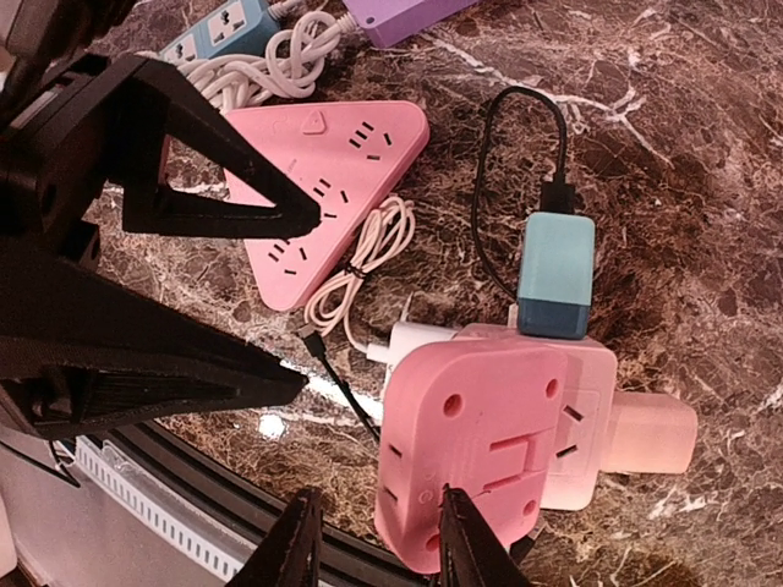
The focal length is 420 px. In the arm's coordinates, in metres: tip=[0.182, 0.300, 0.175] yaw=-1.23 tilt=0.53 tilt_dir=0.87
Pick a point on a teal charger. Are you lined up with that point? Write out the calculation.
Teal charger: at (556, 275)
Where the gripper would land: (385, 500)
Error right in the picture: about 0.046 m
Error up in the picture: about 0.059 m
Picture right, in the arm's axes = (cos(yaw), sin(yaw)) = (cos(-1.23), sin(-1.23)) = (0.334, -0.942)
Picture up, in the arm's axes = (-sin(yaw), cos(yaw)) = (0.942, 0.334)
Move = error right * picture right + error up * picture up = 0.046 * (0.334, -0.942) + 0.059 * (0.942, 0.334) = (0.071, -0.024) m
Goal = tip + move = (0.182, 0.300) + (0.071, -0.024) = (0.253, 0.276) m
Distance to move = sqrt(0.071^2 + (-0.024)^2) = 0.075 m
Lined up (within 0.02 m)? 0.075 >= 0.02, so no
